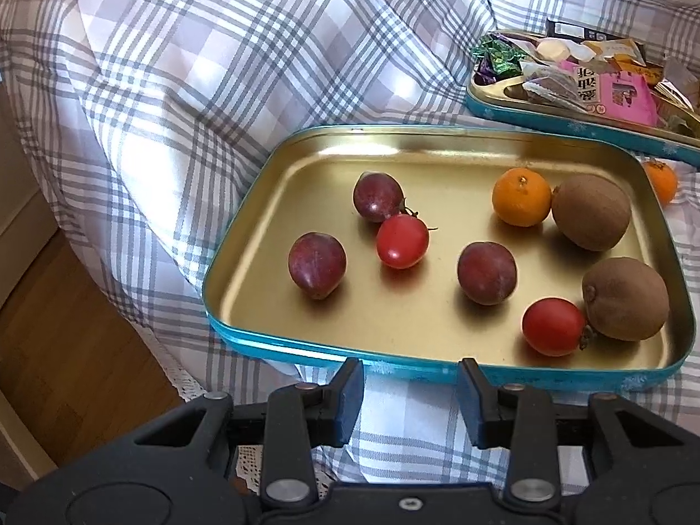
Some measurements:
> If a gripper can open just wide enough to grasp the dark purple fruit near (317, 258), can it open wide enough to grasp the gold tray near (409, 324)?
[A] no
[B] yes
[A]
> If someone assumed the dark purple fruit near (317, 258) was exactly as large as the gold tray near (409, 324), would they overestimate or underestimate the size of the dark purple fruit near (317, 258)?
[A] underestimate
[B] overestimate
[B]
